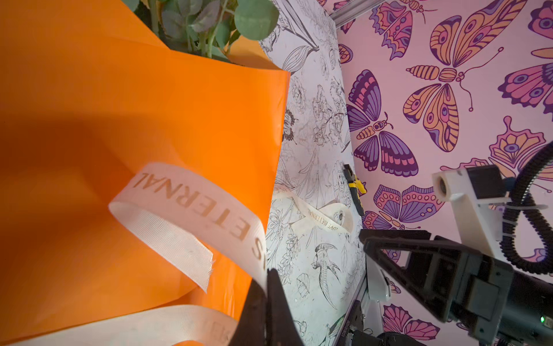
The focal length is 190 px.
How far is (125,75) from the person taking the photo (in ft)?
0.377

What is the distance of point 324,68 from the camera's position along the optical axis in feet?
1.596

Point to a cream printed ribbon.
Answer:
[191, 206]

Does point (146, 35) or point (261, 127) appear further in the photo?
point (261, 127)

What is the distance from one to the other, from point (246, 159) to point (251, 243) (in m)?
0.131

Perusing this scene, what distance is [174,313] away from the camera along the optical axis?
146 mm

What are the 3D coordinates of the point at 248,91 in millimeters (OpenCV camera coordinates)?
(-18, -73, 196)

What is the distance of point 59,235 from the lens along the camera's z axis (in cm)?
10.1

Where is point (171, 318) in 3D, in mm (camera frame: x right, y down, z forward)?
(-70, 104, 144)

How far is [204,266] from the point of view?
0.165 m

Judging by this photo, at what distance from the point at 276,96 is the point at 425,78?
20.84 inches

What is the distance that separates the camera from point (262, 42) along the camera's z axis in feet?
0.980

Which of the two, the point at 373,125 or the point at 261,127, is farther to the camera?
the point at 373,125

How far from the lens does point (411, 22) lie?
20.58 inches

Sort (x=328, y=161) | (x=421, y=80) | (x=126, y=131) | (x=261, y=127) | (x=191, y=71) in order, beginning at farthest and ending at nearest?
1. (x=421, y=80)
2. (x=328, y=161)
3. (x=261, y=127)
4. (x=191, y=71)
5. (x=126, y=131)

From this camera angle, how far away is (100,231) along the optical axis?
4.46 inches

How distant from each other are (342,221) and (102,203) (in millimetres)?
476
